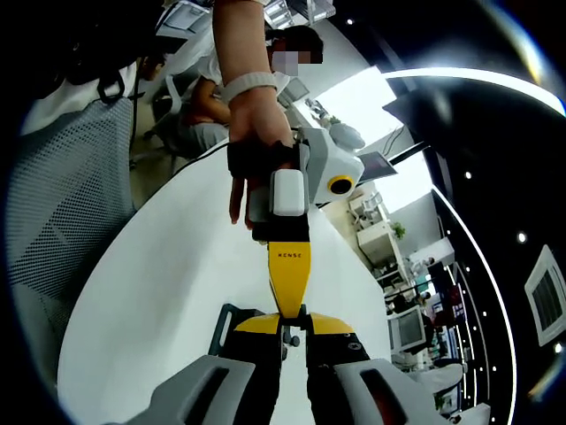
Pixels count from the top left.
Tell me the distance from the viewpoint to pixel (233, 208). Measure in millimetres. 200 millimeters.
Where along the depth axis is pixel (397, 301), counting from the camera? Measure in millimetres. 3210 millimeters.
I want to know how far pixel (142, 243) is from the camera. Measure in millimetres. 190 millimeters.
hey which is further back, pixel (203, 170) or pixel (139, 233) Pixel (203, 170).
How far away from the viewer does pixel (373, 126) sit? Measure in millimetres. 3663 millimeters.
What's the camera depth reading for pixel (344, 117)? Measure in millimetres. 3689 millimeters.
